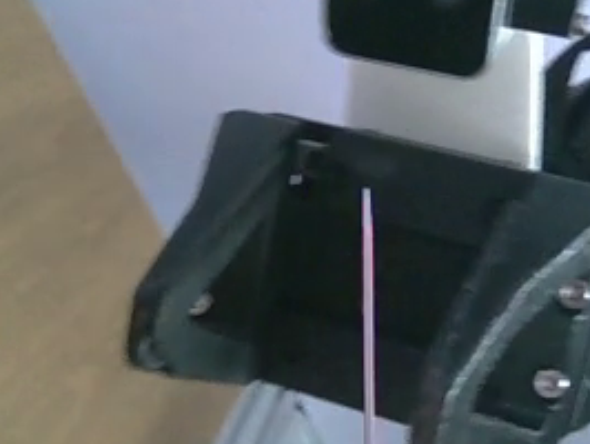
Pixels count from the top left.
### Please determine whether pixel column 138, row 69 is closer to the camera than pixel column 311, row 369.
No.

### Could you work out the distance between pixel column 253, row 81 and pixel column 551, row 389, in cm? No need to be exact.
Around 60 cm.

### Measure the straight-line distance from pixel column 400, row 174 to pixel column 36, row 127. Use cm. No need to be exact.
Around 51 cm.

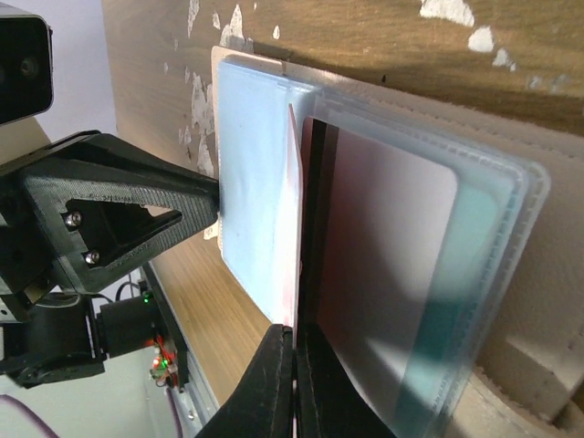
### Please determine whether pixel column 152, row 86 is closer to the camera than pixel column 486, row 417.
No.

### Could you work out the distance between pixel column 387, row 416 and pixel column 153, row 176, in cm? No need to be exact.
Around 14 cm.

### Measure the straight-line distance from pixel column 359, row 187 to pixel column 479, row 29. Use cm. No need to be exact.
Around 4 cm.

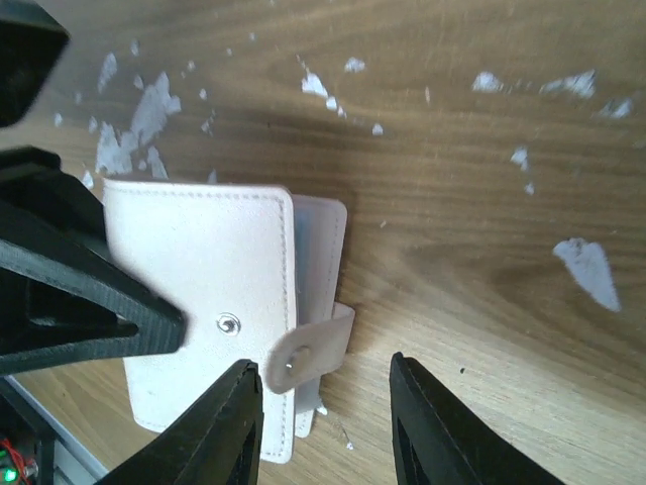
### Please determine whether pixel column 105, row 374 is closer to the camera than pixel column 144, row 73.
No.

### Could you work out the distance between pixel column 144, row 73 and pixel column 105, row 374, in cm? No need to be exact.
Around 20 cm.

### Measure the straight-line distance from pixel column 389, row 282 to pixel column 567, row 468. Use cm. No need to be exact.
Around 8 cm.

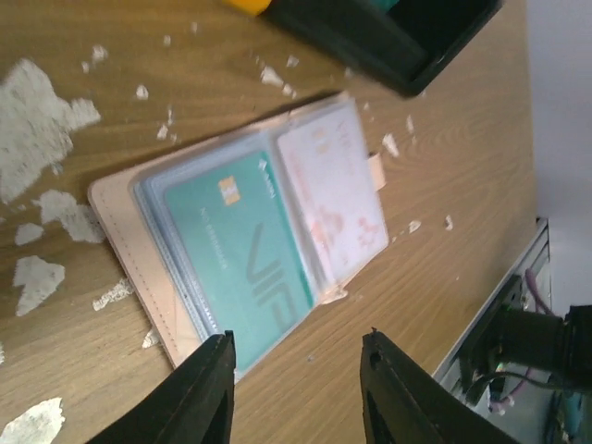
### Please determine whether pixel column 367, row 356 is closer to the camera than pixel column 529, row 89.
Yes.

### Could you work out the distance between pixel column 414, row 220 and pixel column 367, row 356, in cm? No need to be exact.
Around 22 cm.

### Measure the straight-line distance from pixel column 526, row 105 to pixel column 196, row 43. Use cm. No need to be exact.
Around 54 cm.

